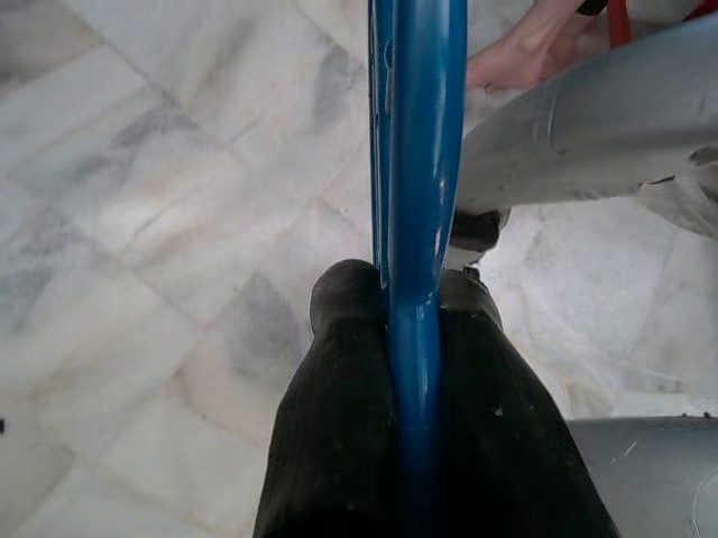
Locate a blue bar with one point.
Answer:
[419, 169]
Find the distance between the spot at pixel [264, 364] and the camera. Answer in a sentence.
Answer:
The spot at pixel [264, 364] sits 0.783 m from the camera.
